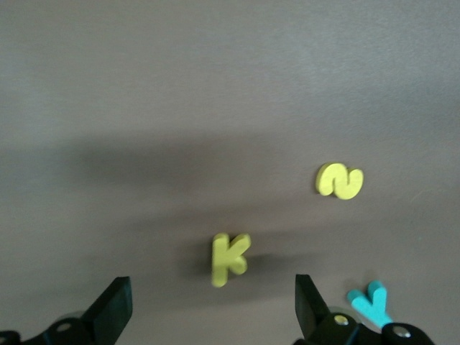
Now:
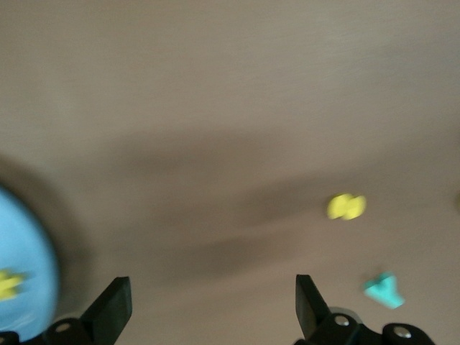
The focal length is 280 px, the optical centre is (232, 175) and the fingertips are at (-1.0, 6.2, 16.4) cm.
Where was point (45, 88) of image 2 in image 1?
out of view
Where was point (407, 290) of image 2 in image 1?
[400, 309]
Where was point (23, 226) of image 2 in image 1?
out of view
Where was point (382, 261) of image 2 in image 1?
[373, 266]
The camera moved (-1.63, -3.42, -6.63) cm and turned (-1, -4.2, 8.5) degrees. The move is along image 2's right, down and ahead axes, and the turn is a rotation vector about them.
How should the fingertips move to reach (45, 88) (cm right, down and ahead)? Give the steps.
Match in image 1: out of view, so can't triangulate
Depth ≈ 21.2 cm
Right of the camera ≈ -14.3 cm
Down from the camera ≈ -6.7 cm
From the fingertips = (right, down, depth) - fingertips = (-14.3, -6.7, 21.2) - (-1.0, 6.2, 16.4) = (-13.3, -12.9, 4.8) cm
Is that point where the fingertips would close? no
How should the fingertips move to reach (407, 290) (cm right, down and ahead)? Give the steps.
Match in image 1: (400, 309)
Lens distortion: small
With the camera's turn undone = (400, 309) rotated by (1, 4.2, -8.5) degrees = (447, 281)
Shift in x = 447 - 407 = 40 px
Pixels from centre = 447 - 232 = 215 px
Depth = (focal length · move right - pixels from centre · move ahead) / shift = (280 · (-1.63) - 215 · (-6.63)) / 40 = (-456.4 - (-1425.45)) / 40 = 969.05 / 40 = 24.2 cm
Right of the camera ≈ 15.4 cm
Down from the camera ≈ 10.1 cm
From the fingertips = (right, down, depth) - fingertips = (15.4, 10.1, 24.2) - (-1.0, 6.2, 16.4) = (16.4, 3.9, 7.8) cm
Is that point where the fingertips would close? no
